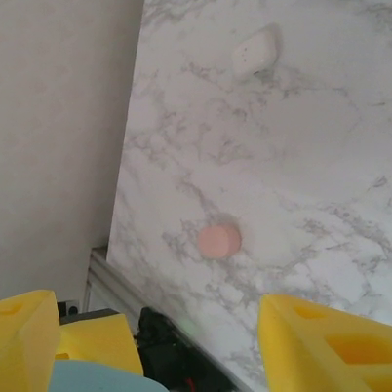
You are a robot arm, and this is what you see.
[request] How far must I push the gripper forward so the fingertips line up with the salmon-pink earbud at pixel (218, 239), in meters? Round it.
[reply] 0.31
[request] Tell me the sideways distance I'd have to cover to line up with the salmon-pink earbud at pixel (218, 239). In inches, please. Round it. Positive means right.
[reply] 3
